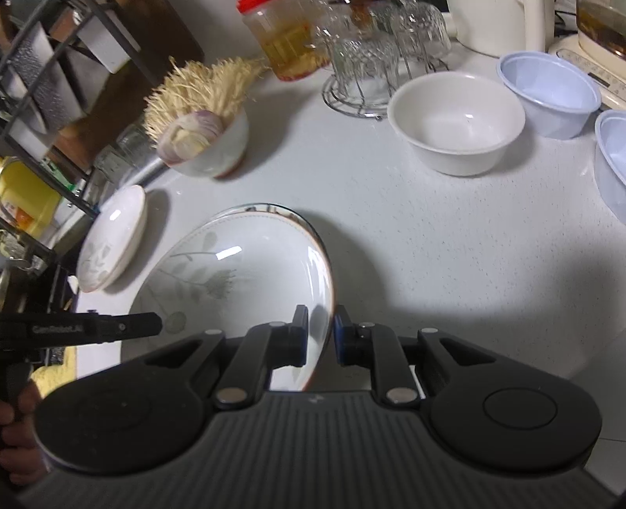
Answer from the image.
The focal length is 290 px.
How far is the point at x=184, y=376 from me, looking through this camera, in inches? Approx. 2.3 inches.
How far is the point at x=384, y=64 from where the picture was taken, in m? Approx. 0.239 metres.
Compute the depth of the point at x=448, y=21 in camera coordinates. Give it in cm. Approx. 29.7 centimetres.
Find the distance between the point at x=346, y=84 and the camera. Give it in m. Approx. 0.287 metres.
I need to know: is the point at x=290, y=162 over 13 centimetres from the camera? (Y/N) Y.
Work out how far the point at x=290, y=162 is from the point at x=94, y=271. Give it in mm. Approx. 361 millimetres.
